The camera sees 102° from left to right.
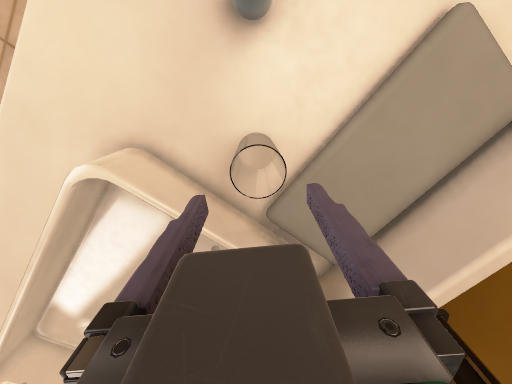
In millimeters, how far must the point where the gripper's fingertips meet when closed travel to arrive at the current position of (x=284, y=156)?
248

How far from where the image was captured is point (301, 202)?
1.314ft

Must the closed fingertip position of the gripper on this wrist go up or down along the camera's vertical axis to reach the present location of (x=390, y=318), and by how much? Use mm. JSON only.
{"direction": "down", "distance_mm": 27}

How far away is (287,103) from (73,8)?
0.348 m

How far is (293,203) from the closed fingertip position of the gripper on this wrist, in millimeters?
244

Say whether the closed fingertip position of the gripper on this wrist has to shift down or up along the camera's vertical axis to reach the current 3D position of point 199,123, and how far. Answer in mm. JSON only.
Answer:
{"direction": "up", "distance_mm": 128}

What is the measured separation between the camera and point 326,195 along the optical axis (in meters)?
0.142

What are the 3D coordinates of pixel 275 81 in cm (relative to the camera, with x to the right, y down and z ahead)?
(3.3, -18.5, 34.7)

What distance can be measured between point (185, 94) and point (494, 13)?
1.630 feet

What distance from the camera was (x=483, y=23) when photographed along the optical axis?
0.294m

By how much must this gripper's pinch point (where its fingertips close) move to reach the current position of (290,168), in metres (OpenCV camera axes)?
(0.068, -0.052, 0.240)

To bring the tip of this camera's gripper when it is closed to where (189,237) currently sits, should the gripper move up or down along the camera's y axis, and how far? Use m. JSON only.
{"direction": "down", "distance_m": 0.022}

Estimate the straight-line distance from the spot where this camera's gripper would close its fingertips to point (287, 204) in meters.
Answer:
0.242

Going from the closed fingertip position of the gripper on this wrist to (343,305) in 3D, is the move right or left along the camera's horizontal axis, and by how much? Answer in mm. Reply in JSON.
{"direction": "right", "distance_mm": 24}

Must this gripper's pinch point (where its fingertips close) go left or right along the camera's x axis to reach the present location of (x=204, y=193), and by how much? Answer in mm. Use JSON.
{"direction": "left", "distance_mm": 100}

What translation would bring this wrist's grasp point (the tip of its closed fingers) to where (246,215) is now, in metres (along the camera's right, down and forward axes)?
(-0.021, 0.046, 0.282)

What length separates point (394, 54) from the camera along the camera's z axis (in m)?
0.335

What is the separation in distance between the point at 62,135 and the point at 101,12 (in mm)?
215

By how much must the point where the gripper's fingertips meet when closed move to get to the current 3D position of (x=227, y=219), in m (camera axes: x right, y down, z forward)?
(-0.053, 0.045, 0.212)

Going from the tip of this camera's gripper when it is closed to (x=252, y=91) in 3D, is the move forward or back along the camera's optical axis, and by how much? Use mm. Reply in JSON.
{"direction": "forward", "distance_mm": 184}
